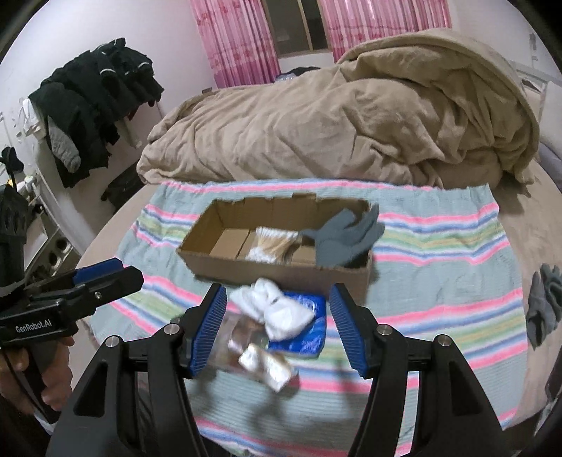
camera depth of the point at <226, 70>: 2205 mm.
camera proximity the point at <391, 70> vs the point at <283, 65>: The point at <391, 70>.
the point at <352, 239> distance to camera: 255 mm.
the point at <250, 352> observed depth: 168 mm.
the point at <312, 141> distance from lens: 400 mm.
